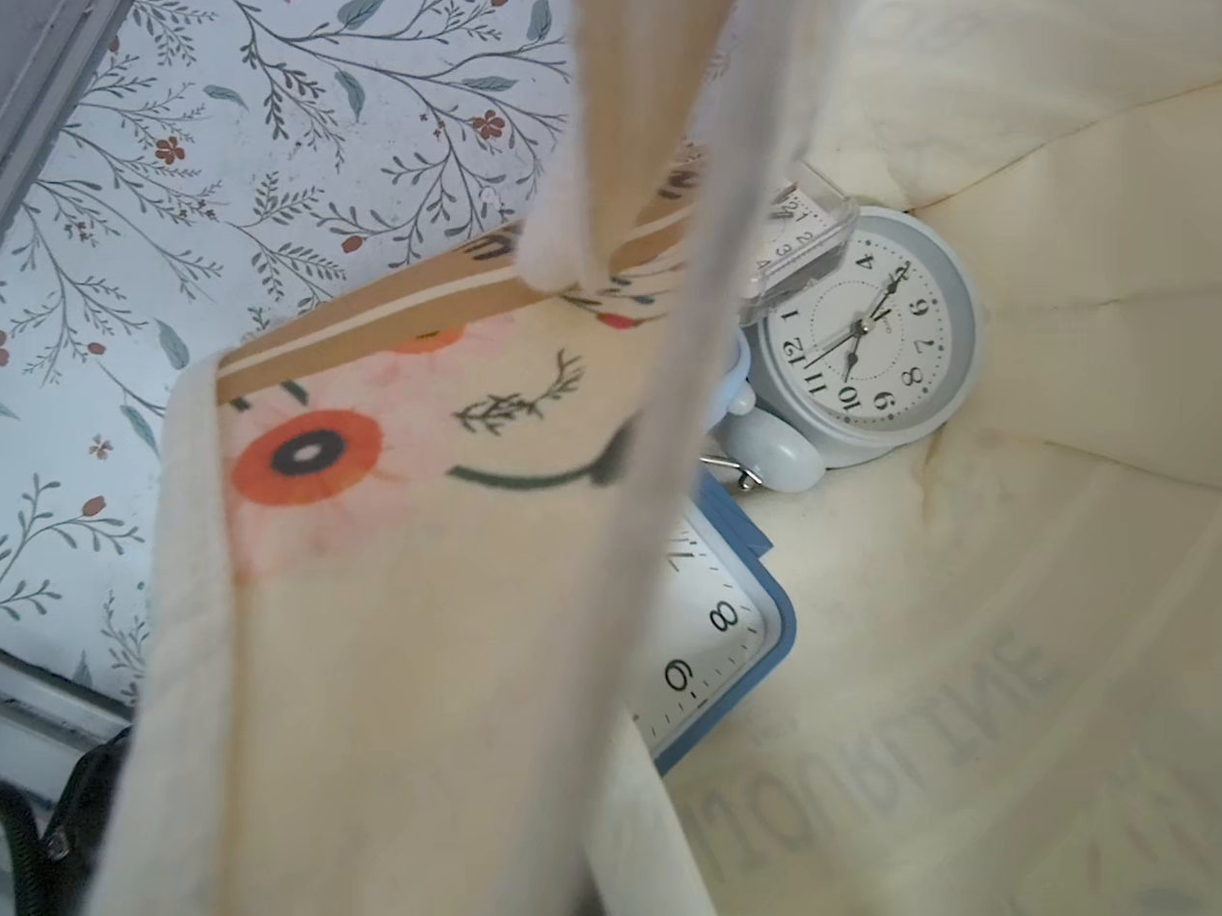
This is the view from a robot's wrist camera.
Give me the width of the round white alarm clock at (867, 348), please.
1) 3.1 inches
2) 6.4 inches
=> 1
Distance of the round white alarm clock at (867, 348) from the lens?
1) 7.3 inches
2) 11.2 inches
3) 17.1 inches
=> 2
